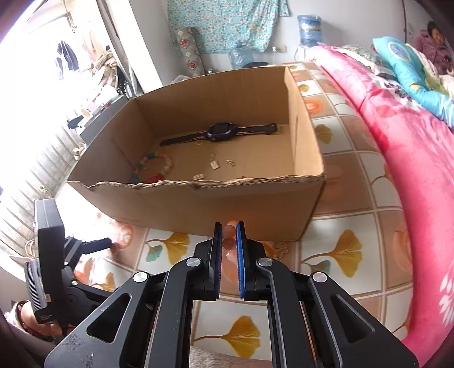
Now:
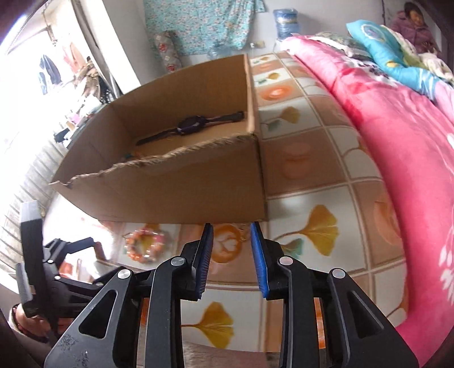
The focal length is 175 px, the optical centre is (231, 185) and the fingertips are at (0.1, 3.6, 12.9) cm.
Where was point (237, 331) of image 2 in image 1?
[263, 342]
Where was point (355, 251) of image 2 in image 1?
[374, 275]
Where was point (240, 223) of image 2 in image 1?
[274, 242]
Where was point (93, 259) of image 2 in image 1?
[109, 261]
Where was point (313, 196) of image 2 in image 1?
[343, 221]
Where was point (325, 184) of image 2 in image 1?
[353, 210]
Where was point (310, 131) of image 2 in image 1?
[342, 154]
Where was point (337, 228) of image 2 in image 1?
[361, 253]
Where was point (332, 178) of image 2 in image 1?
[361, 205]
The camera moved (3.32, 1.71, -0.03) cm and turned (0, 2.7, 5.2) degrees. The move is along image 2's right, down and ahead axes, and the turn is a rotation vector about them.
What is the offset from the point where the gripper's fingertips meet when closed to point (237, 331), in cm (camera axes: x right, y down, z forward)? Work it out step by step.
Same point in image 1: (263, 342)
Lens distortion: too large to triangulate
Depth by eye: about 11.8 cm
Right of the camera: about 0.6 cm
Down from the camera: about 13.2 cm
From the fingertips = (right, down, depth) - fingertips = (0.6, 13.2, 11.8) - (0.1, 3.6, 12.9) = (0.5, 9.6, -1.1) cm
Between the fingers? no
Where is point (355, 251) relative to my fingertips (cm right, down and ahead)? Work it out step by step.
Same point in image 1: (374, 275)
Lens distortion: too large to triangulate
Depth by eye: about 12.2 cm
Right of the camera: about 11.4 cm
Down from the camera: about 6.1 cm
From the fingertips = (right, down, depth) - fingertips = (11.4, 6.1, 12.2) - (0.1, 3.6, 12.9) = (11.3, 2.5, -0.7) cm
Between the fingers? no
